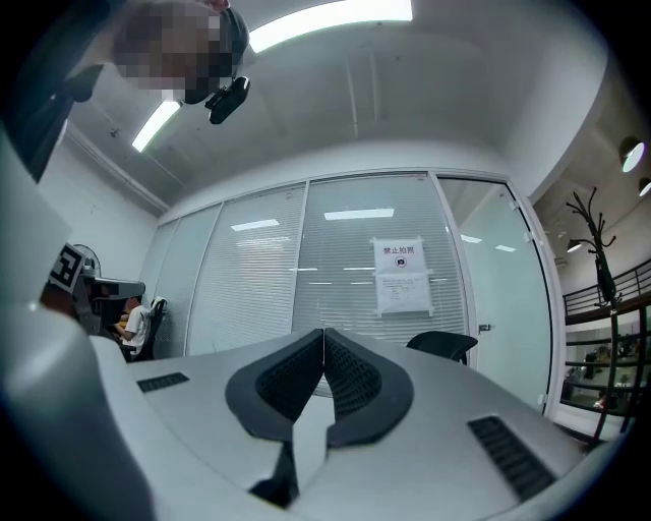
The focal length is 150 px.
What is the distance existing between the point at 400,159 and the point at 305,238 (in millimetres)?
1082

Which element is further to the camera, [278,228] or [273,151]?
[273,151]

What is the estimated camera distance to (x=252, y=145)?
6.064 feet

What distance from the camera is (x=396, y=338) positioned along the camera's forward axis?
735 mm

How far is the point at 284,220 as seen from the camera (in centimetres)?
119.1

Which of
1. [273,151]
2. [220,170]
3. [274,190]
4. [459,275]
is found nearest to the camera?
[459,275]

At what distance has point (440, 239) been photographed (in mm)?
854

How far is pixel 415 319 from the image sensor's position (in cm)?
74.5

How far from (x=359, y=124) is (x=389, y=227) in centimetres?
141.4

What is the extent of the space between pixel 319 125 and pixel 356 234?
5.405ft

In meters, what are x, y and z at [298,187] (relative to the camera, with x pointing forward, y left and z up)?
(1.293, 0.246, 0.624)

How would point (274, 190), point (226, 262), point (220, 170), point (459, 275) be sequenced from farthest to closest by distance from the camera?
1. point (220, 170)
2. point (274, 190)
3. point (226, 262)
4. point (459, 275)

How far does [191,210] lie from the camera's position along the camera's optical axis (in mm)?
1696

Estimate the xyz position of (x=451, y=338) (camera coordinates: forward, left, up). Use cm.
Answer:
(32.1, -33.9, -21.9)

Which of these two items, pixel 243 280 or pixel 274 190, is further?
pixel 274 190

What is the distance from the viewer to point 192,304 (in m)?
1.125

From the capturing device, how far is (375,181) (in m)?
1.123

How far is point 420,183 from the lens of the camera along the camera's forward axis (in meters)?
1.028

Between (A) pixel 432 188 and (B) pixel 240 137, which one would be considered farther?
(B) pixel 240 137

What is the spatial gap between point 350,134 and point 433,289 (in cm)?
167.6

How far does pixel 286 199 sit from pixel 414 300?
122.4 cm

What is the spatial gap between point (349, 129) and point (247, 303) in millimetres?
1999

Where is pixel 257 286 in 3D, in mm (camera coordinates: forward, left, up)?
(1032, 485, -205)
